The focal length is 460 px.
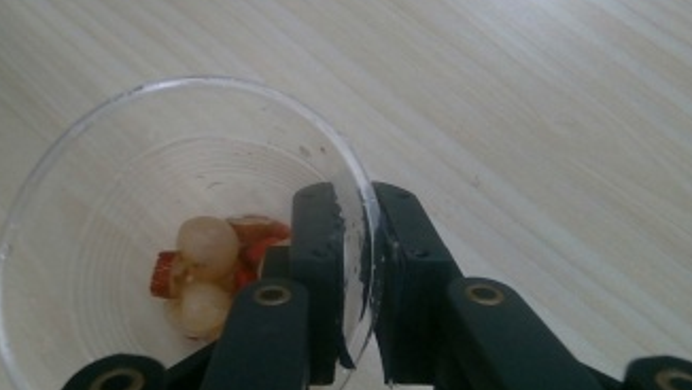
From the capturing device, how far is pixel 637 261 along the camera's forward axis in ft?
0.634

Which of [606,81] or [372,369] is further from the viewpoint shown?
[606,81]

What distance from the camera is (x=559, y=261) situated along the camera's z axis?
0.190 metres

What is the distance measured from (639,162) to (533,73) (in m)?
0.058

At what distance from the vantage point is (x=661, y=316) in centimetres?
18.8

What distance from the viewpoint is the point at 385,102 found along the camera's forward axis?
0.202 m

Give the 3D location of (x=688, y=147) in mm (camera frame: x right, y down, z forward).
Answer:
(147, -21, 210)

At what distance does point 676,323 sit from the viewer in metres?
0.188

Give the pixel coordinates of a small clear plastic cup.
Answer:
(102, 221)

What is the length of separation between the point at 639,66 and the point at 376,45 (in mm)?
120

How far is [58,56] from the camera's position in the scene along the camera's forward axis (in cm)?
19.4

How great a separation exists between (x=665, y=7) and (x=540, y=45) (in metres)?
0.067

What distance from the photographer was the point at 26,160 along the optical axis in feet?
0.590

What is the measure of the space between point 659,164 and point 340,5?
0.508ft

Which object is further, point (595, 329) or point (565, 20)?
point (565, 20)

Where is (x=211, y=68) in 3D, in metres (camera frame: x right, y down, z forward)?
(-0.060, -0.056, 0.199)

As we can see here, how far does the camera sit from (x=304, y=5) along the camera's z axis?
0.213 metres
